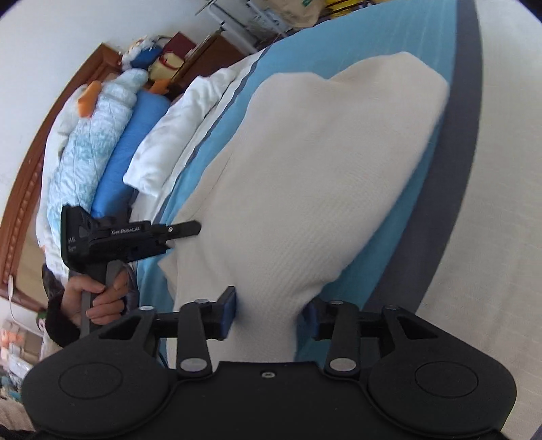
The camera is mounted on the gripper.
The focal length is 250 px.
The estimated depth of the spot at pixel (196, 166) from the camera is 0.48 metres.
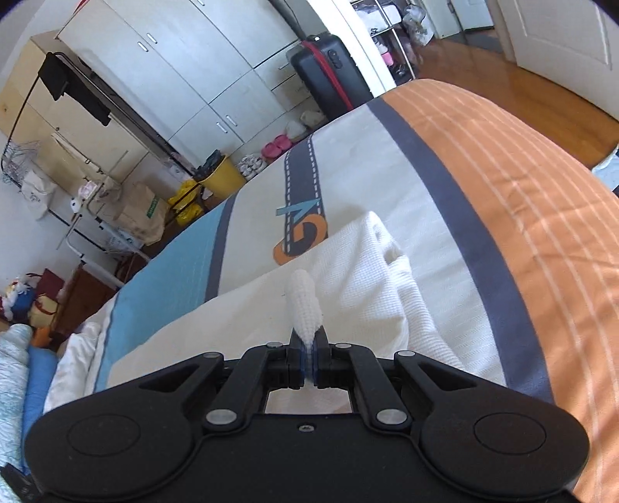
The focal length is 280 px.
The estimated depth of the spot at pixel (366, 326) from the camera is 0.21 metres.
